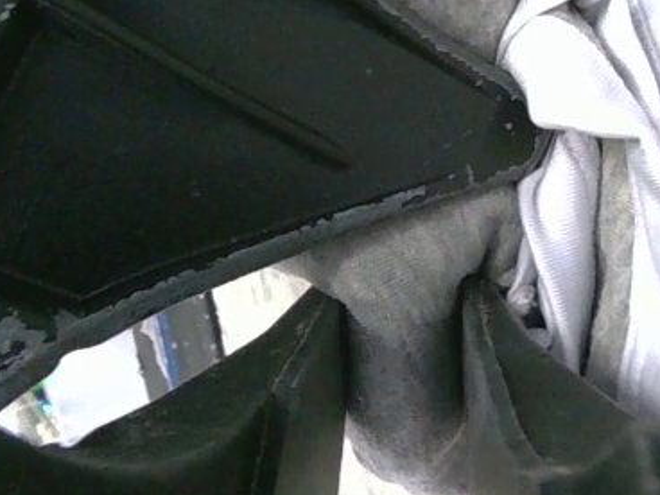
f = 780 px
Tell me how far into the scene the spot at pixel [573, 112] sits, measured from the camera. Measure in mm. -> 115 mm from the camera.
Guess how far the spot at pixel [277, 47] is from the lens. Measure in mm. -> Close to 110 mm.
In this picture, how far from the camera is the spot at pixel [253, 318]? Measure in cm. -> 30 cm from the camera.
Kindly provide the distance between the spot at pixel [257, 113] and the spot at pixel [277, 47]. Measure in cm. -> That's roughly 1 cm.
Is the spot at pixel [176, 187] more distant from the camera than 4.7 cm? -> Yes
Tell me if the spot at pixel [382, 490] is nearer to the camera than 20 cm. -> No
